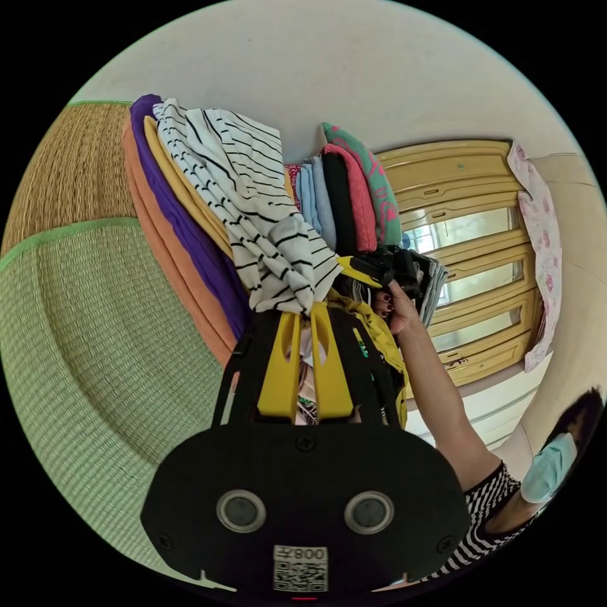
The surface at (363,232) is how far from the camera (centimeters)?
54 centimeters

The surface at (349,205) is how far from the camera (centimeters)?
51 centimeters

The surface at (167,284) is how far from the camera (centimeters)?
22 centimeters

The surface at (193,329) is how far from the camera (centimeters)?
24 centimeters

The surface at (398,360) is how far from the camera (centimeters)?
33 centimeters

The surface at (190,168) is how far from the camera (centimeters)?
14 centimeters

